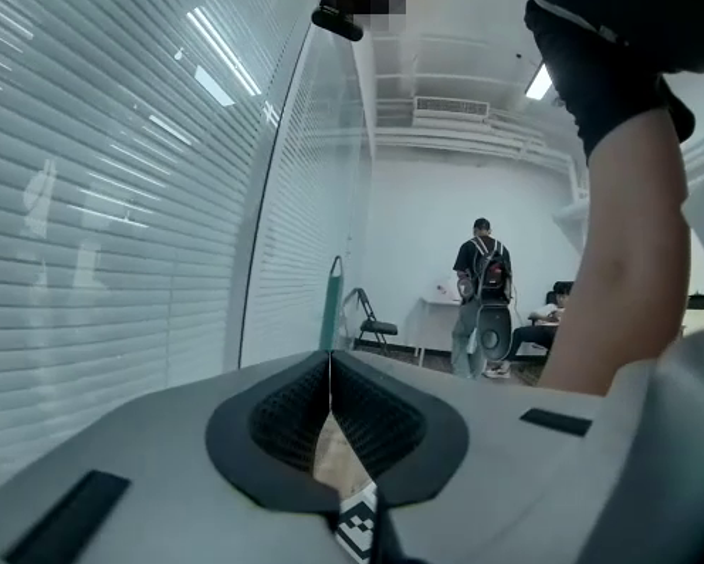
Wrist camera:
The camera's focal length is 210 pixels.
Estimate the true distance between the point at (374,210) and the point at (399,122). I get 130 cm.
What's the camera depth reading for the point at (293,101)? Estimated at 46 cm.
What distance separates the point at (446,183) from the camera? The depth is 262 cm.
